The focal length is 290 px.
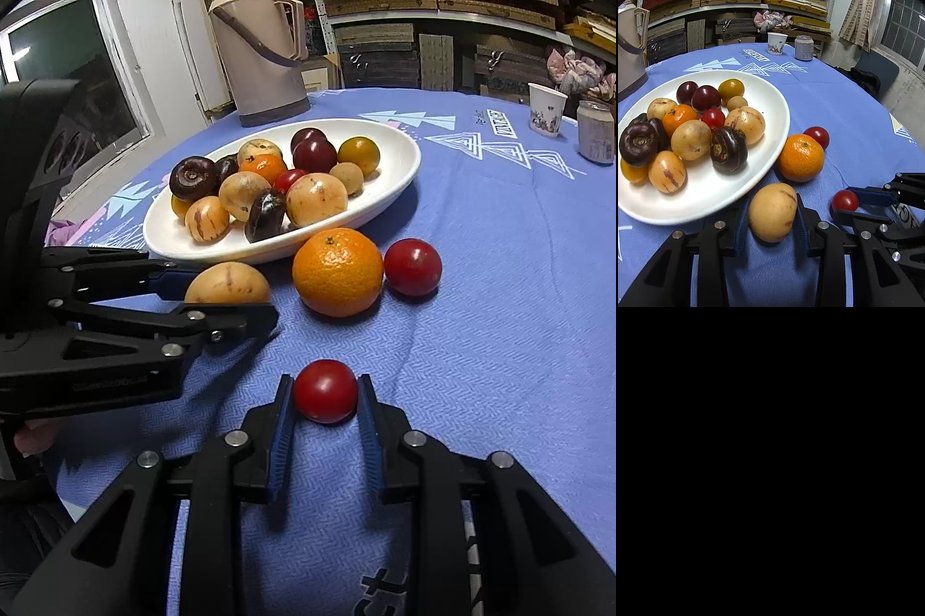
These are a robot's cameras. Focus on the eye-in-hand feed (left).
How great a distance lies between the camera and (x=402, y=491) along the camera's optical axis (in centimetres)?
6.1

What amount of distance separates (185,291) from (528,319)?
195 mm

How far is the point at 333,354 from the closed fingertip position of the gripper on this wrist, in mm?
22

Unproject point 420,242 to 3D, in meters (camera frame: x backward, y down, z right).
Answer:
(-0.142, -0.034, 0.059)

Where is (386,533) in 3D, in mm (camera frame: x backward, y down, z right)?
(-84, 87, 29)

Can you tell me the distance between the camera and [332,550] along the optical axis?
0.084 m

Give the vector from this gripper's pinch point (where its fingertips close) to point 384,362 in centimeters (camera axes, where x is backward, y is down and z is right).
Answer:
(-0.7, -1.2, 2.9)

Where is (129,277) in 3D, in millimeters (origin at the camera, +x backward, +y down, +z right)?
(-138, -17, -98)

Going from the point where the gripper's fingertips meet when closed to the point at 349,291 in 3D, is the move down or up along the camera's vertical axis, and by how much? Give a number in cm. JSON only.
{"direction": "up", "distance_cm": 4.6}

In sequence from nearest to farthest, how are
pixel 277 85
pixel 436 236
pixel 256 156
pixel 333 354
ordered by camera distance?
pixel 333 354 < pixel 436 236 < pixel 256 156 < pixel 277 85

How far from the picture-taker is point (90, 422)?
14.6cm

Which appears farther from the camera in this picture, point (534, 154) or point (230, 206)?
point (534, 154)

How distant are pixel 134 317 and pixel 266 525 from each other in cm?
9.8

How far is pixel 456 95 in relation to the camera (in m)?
0.457

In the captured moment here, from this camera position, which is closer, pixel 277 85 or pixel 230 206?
pixel 230 206

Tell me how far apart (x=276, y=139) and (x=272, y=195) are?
199 mm

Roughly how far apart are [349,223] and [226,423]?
129 millimetres

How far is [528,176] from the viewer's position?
0.213 metres

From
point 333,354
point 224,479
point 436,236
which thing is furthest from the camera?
point 436,236

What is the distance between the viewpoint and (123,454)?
0.420 ft

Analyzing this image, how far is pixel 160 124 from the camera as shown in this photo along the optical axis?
1.141 m

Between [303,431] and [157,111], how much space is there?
1625 millimetres

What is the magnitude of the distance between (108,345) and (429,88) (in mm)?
1545

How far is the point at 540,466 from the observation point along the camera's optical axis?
0.081 meters

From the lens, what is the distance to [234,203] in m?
0.194

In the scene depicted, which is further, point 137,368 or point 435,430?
point 435,430

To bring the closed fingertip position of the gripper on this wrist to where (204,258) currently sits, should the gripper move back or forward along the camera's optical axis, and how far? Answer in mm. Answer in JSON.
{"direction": "forward", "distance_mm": 34}
